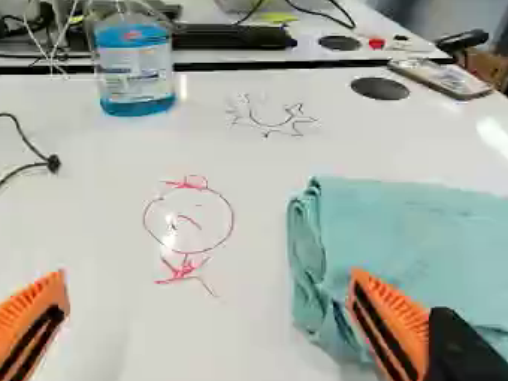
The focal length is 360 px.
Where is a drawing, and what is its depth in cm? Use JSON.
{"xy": [191, 218], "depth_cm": 34.9}
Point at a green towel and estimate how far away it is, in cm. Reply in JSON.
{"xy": [496, 259], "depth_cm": 28.6}
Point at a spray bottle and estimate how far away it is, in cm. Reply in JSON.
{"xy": [132, 42], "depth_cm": 45.1}
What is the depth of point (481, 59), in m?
1.969
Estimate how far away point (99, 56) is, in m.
0.460
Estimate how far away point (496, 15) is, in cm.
193.8
